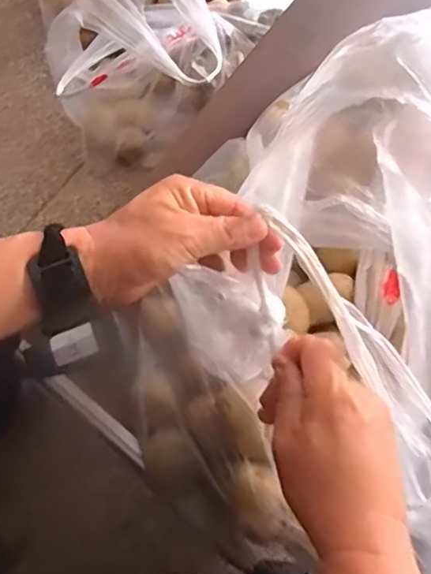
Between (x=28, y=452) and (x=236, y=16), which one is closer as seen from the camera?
(x=28, y=452)

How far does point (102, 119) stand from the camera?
0.921 meters

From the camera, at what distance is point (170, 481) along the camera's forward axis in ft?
1.937

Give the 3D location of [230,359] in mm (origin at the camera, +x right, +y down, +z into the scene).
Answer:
(9, 52, 480)

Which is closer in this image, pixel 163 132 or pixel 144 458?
pixel 144 458

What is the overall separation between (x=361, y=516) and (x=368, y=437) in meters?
0.043

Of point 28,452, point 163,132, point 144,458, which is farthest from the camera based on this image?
point 163,132

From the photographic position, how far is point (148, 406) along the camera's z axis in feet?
1.910

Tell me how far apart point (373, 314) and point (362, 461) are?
22.7 cm

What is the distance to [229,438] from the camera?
1.829 ft

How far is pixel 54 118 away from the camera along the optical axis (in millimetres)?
959

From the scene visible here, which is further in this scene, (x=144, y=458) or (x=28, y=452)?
(x=28, y=452)

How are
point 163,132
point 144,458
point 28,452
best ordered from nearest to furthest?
point 144,458
point 28,452
point 163,132

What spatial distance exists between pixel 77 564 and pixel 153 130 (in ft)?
2.103

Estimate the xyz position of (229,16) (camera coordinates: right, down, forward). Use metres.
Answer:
(0.030, -0.477, 0.938)

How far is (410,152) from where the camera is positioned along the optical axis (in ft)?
1.529

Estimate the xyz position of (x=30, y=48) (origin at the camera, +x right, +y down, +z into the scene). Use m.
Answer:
(-0.350, -0.451, 0.970)

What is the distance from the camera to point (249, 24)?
0.941 m

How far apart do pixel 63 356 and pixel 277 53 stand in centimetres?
53.3

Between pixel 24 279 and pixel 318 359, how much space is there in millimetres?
205

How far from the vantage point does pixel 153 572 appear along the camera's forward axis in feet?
2.966

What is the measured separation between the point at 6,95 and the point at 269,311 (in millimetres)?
741

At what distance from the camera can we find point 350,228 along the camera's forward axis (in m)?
0.522
